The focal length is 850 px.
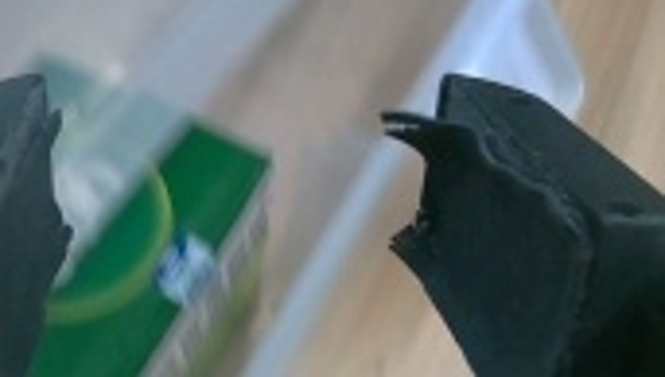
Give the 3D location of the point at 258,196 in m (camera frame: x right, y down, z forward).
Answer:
(-0.019, 0.002, 0.210)

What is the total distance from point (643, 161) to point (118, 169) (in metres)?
0.207

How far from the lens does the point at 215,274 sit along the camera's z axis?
0.201 metres

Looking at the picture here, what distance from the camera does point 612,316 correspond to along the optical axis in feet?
0.281

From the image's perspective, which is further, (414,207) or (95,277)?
(414,207)

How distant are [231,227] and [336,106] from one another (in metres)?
0.131

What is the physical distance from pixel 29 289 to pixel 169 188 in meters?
0.109

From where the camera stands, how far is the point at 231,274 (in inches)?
8.47

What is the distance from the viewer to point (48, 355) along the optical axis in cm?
17.4

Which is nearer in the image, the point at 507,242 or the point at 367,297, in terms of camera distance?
the point at 507,242

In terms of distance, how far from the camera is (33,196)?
93 millimetres

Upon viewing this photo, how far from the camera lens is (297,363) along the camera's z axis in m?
0.264

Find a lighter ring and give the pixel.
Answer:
(157, 219)

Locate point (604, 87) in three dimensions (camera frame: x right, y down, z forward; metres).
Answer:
(0.103, -0.040, 0.348)

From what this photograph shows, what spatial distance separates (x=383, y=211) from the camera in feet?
0.982

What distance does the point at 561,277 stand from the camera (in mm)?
87

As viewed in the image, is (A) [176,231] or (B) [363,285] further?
(B) [363,285]
